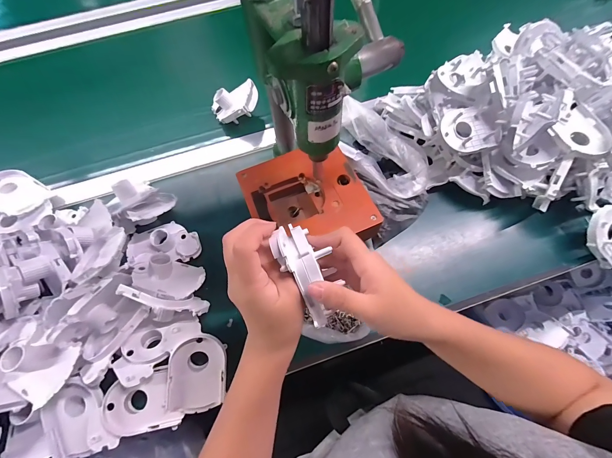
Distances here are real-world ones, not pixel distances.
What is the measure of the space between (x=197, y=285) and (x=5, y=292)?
20.9cm

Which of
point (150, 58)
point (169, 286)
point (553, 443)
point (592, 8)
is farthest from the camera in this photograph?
point (150, 58)

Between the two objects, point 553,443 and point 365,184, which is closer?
point 553,443

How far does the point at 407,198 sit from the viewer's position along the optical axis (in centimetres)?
41.5

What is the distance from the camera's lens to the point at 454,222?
0.43m

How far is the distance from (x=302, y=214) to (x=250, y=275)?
0.645ft

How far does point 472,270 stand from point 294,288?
285mm

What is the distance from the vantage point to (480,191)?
423mm

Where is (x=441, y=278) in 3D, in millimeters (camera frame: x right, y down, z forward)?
(187, 69, 400)

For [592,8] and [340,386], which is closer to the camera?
[340,386]

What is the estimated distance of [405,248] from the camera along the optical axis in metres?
0.42

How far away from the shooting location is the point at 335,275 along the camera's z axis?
298 millimetres

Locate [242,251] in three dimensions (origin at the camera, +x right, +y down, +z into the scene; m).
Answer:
(-0.048, 0.017, 0.217)

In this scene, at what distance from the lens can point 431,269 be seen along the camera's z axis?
1.335 feet

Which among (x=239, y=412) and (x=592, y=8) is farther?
(x=592, y=8)

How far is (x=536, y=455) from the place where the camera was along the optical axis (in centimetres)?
21.1

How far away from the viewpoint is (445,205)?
1.457 ft

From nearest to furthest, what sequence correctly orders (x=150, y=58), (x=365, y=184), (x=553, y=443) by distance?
(x=553, y=443), (x=365, y=184), (x=150, y=58)

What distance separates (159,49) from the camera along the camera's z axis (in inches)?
38.20

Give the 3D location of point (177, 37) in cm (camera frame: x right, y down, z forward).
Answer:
(-42.9, -64.0, 96.4)

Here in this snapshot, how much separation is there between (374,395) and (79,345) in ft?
1.31

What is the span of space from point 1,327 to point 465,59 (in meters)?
0.77

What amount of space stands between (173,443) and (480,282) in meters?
0.49
